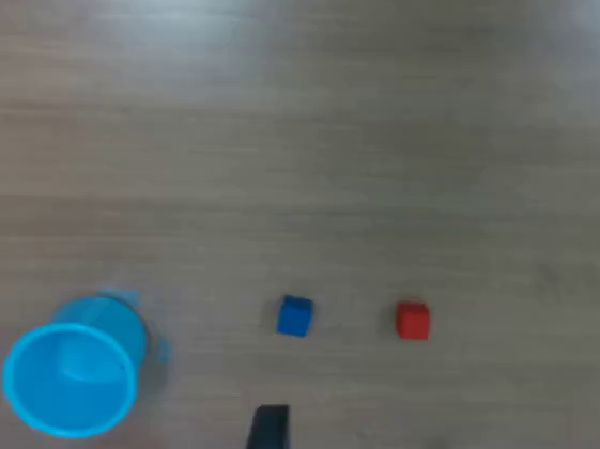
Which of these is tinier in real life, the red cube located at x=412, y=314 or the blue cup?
the red cube
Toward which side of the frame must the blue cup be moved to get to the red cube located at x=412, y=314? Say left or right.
right
